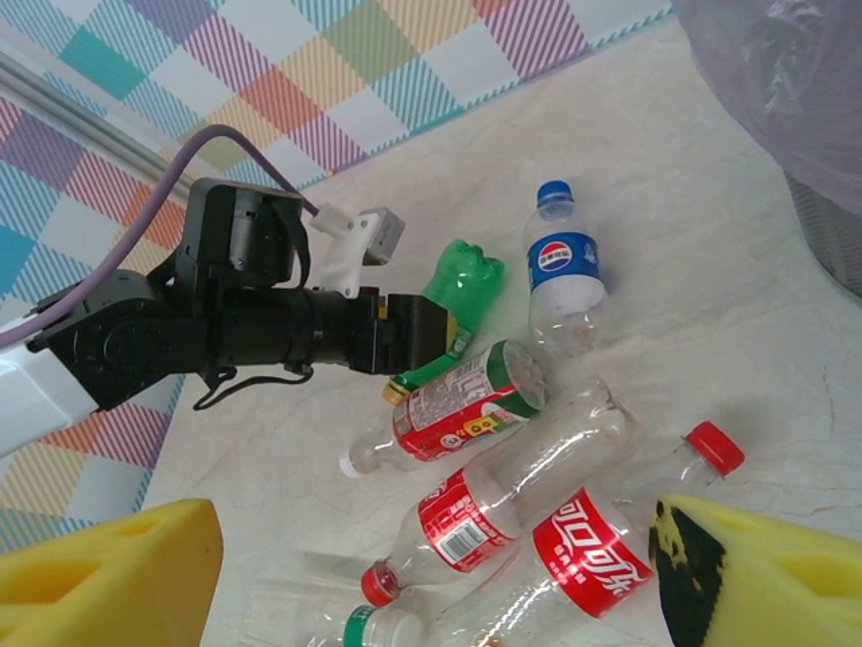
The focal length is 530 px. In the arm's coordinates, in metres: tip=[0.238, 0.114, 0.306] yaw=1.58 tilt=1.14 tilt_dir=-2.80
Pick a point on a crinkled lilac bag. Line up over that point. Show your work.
Crinkled lilac bag: at (781, 81)
Spot straight below the gripper: (739, 618)
Gap right in the picture ≈ 0.086 m
Gap up in the picture ≈ 0.117 m
Picture right, in the arm's axes = (cos(yaw), sin(yaw)) = (cos(1.58), sin(1.58)) = (-0.009, 1.000)
Picture up, in the arm's axes = (-sin(yaw), cos(yaw)) = (-1.000, -0.009)
Move = gap right × picture right + gap up × picture up = 0.086 × (-0.009, 1.000) + 0.117 × (-1.000, -0.009) = (-0.118, 0.085) m
New position = tip + move = (0.238, 0.114) + (-0.118, 0.085) = (0.120, 0.199) m
Length of the move = √((-0.118)² + 0.085²) = 0.145 m
Lined up to begin with (within 0.02 m)? 0.145 ≥ 0.02, so no
